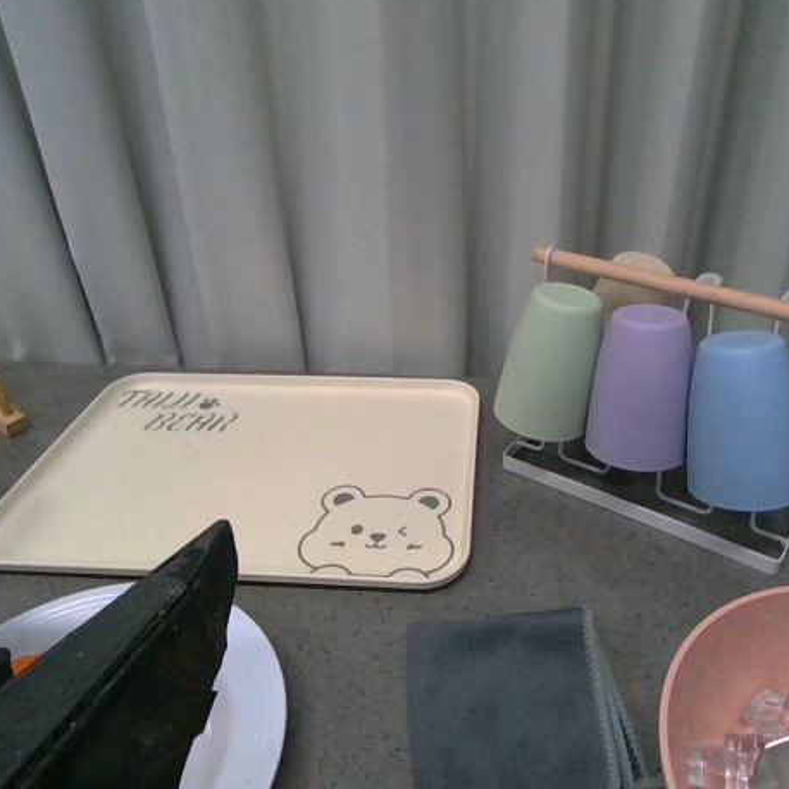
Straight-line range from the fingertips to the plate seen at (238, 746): 0.34 m.
